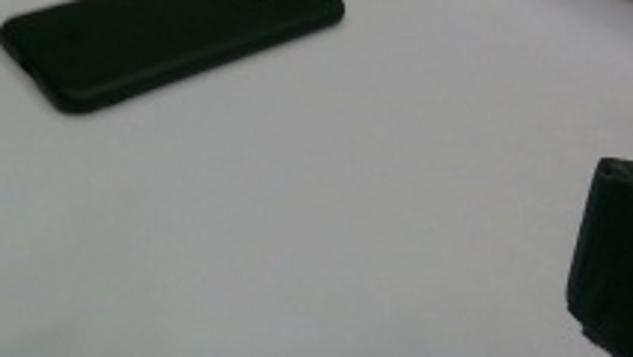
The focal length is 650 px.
the surface at <307, 239> distance from viewpoint	22.6 cm
the surface at <307, 239> to the surface at <274, 90> straight line	8.7 cm
the surface at <447, 52> observed depth	33.8 cm
